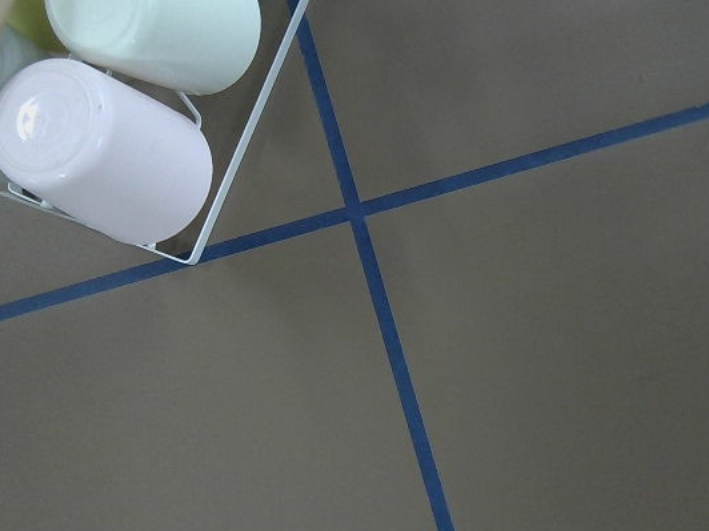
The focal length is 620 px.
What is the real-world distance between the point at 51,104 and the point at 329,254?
0.195 metres

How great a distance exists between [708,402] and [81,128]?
0.382 m

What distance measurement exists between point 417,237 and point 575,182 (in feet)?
0.354

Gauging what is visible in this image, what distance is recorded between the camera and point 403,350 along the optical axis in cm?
39.7

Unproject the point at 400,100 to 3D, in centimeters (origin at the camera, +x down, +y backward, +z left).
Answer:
(-11.0, -41.3, -3.1)

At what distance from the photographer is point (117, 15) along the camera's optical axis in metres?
0.263

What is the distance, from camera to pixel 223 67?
316mm

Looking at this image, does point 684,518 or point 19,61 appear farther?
point 684,518

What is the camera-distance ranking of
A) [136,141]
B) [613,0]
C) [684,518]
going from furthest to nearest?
1. [613,0]
2. [684,518]
3. [136,141]

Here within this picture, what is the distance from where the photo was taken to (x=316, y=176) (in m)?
0.411

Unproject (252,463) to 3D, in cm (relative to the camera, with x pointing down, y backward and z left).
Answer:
(12.6, -39.5, 6.5)

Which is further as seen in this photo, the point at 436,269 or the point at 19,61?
the point at 436,269

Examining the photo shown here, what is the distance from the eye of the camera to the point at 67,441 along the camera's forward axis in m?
0.403

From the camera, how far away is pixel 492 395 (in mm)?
391

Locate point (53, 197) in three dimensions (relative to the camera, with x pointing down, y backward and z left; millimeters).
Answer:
(-28, -260, 125)

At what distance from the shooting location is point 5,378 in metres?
0.409

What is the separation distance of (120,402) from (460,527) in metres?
0.230

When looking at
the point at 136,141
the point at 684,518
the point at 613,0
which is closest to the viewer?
the point at 136,141

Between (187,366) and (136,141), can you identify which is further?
(187,366)

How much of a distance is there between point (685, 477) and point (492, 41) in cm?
30.4

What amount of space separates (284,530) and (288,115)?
0.269m

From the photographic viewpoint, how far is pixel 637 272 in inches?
15.48

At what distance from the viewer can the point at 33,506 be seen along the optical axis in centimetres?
40.0
